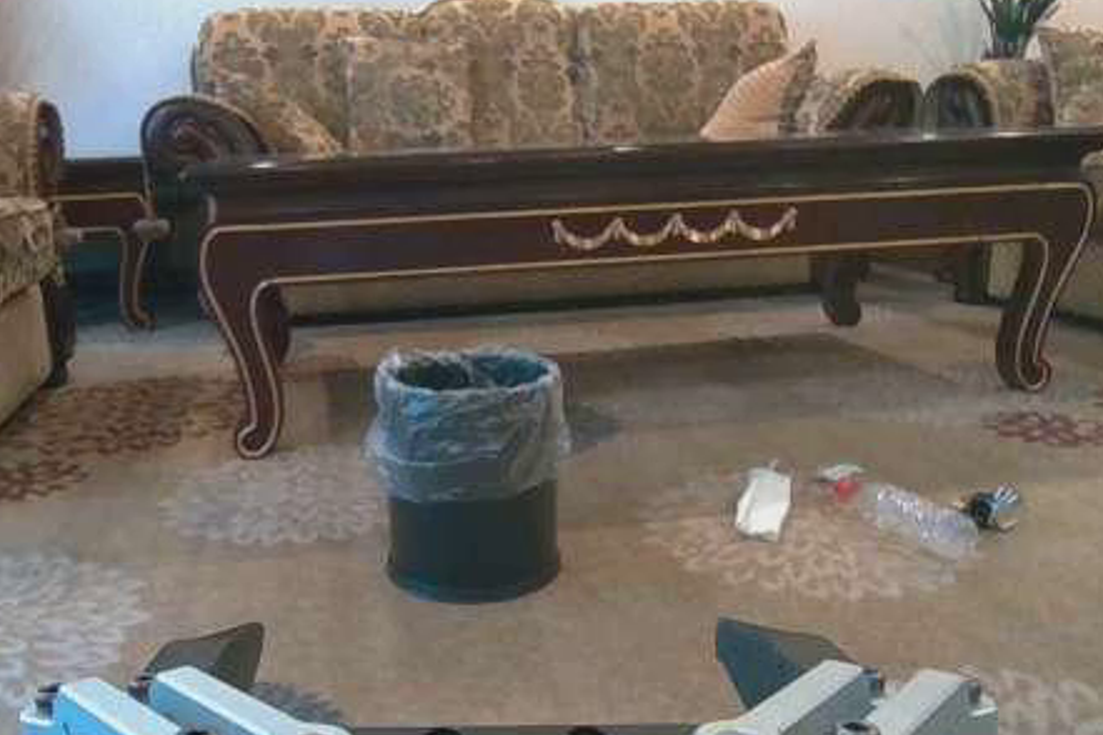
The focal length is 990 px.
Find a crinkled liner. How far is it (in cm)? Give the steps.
Location: (468, 426)
Edges: (370, 427), (563, 421)
Size in the image = sqrt((563 - 370)**2 + (427 - 421)**2) = 193 px
Actual size ~ 23.3 cm
Distance from the camera = focal length * actual size / size in the image = 990 * 23.3 / 193 = 119.5 cm
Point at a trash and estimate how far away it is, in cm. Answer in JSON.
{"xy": [769, 496], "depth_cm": 143.0}
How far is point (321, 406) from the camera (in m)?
2.089
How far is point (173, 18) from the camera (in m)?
3.458
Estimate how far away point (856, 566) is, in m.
1.250
